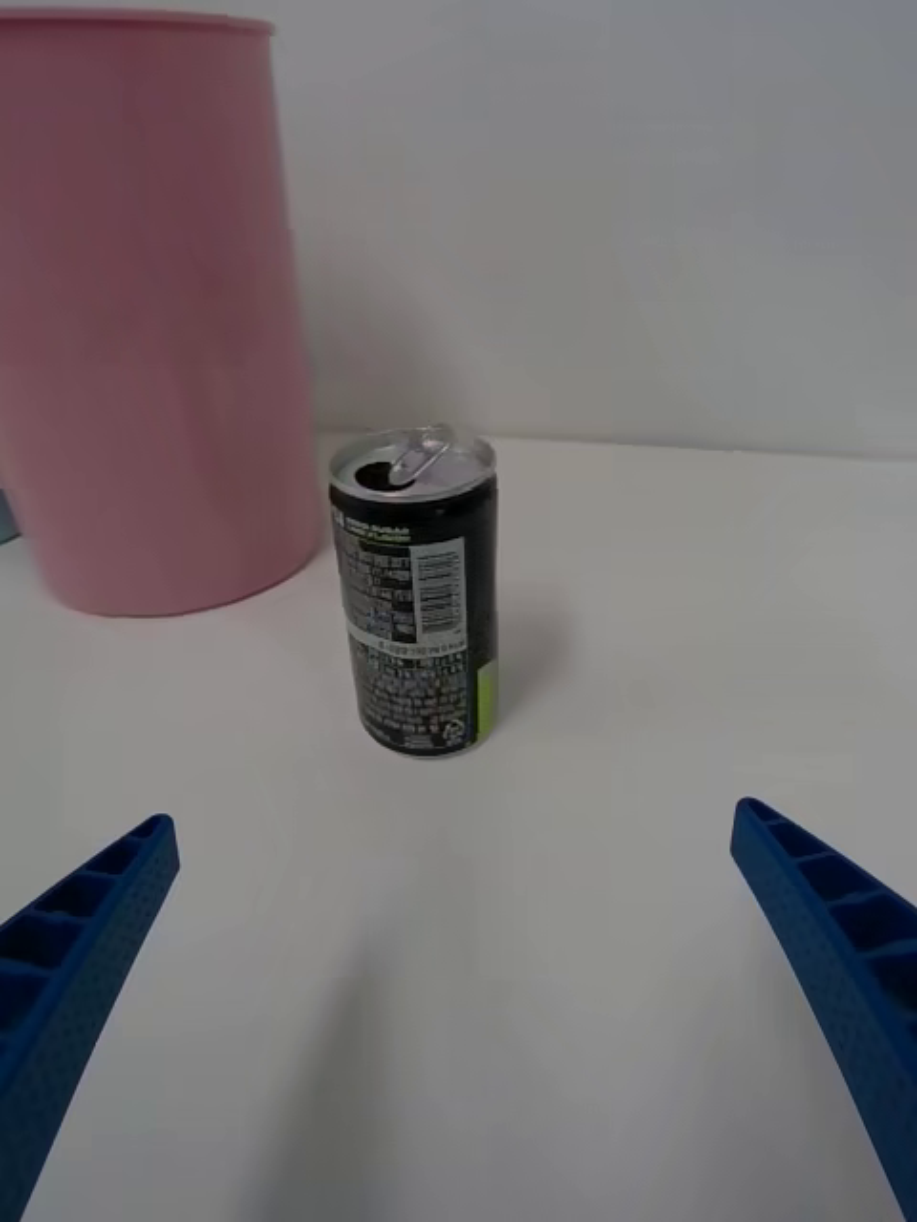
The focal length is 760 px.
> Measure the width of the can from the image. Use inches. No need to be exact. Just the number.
2
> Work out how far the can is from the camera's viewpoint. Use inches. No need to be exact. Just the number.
9
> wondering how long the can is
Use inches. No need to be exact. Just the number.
4
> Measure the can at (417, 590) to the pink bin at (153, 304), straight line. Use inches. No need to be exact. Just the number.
6
